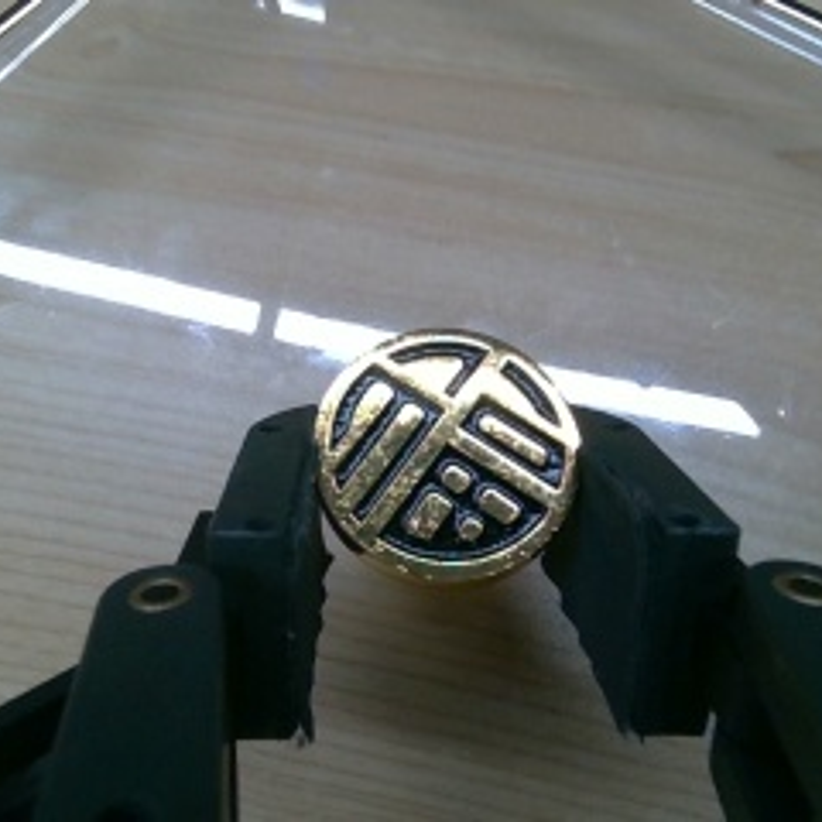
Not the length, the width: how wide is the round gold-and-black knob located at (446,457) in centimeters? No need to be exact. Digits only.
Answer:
3
